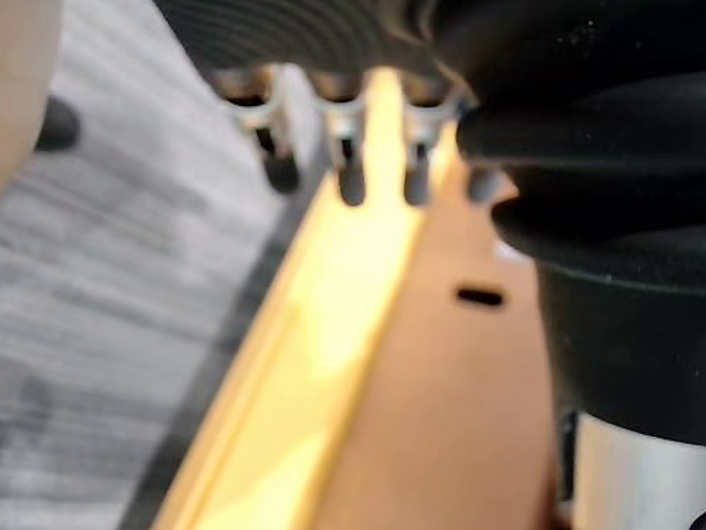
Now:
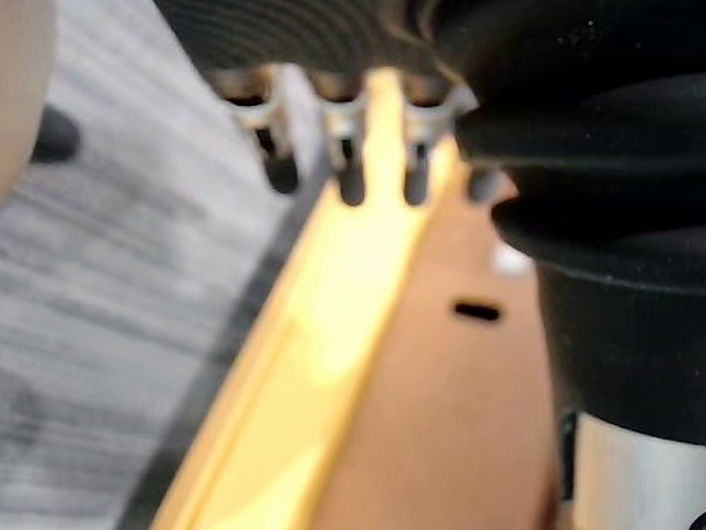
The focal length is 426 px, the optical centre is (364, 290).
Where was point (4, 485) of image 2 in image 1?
[15, 472]
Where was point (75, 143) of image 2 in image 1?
[76, 132]
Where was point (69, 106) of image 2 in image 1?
[70, 95]
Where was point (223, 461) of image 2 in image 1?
[230, 446]
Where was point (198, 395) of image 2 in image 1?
[203, 382]
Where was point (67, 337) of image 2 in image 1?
[72, 325]
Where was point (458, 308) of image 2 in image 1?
[461, 294]
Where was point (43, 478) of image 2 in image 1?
[52, 464]
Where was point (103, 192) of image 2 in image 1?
[105, 181]
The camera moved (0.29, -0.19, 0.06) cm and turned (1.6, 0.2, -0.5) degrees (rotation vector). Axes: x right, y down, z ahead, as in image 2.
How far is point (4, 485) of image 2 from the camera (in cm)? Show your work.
Same point in image 1: (15, 472)
Lens distortion: small
With the camera's turn undone = (15, 472) rotated by (-1.6, -0.2, 0.5) degrees = (7, 484)
Disparity in x = 7 - 4 = 3 px, too small to triangulate
Depth: about 48.1 cm
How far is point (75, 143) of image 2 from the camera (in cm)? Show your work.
Same point in image 1: (76, 132)
Lens distortion: small
With the camera's turn undone = (76, 132) rotated by (-1.6, -0.2, 0.5) degrees = (78, 143)
Disparity in x = 78 - 75 = 3 px, too small to triangulate
Depth: about 49.0 cm
